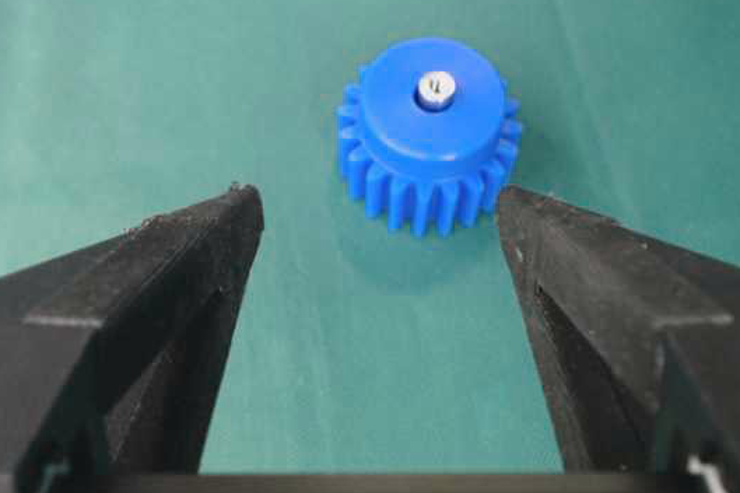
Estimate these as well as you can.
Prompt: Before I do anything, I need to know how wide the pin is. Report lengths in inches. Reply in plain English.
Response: 0.5 inches, roughly.

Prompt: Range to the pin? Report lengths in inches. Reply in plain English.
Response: About 11.9 inches.

